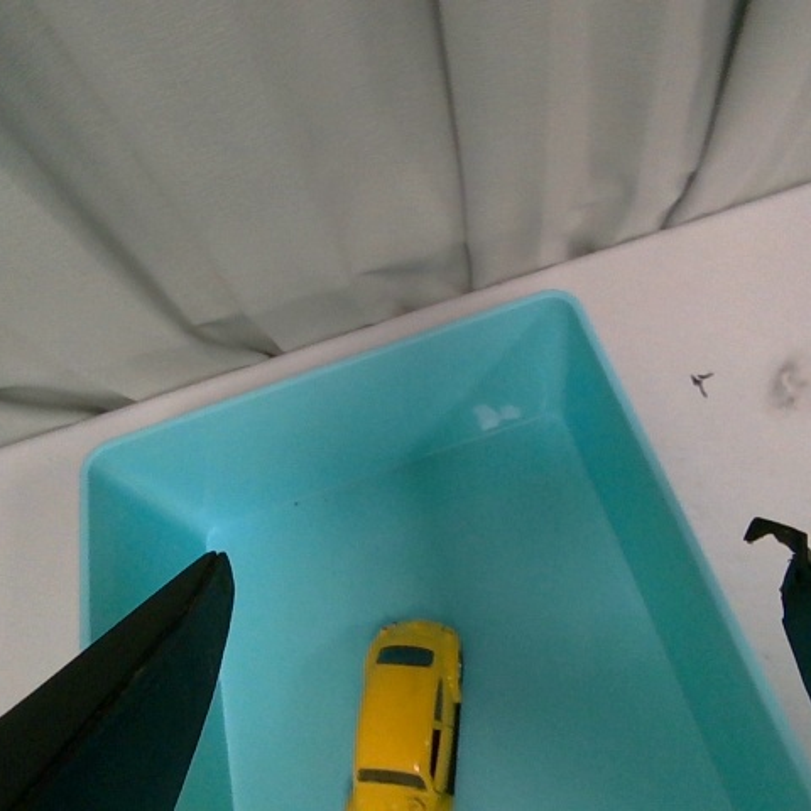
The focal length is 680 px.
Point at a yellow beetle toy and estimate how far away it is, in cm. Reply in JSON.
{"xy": [406, 720], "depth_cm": 28.9}
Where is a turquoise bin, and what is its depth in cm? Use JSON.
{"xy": [636, 458], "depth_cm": 28.3}
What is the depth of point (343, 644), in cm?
34.9
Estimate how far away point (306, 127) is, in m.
0.271
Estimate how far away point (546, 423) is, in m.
0.388
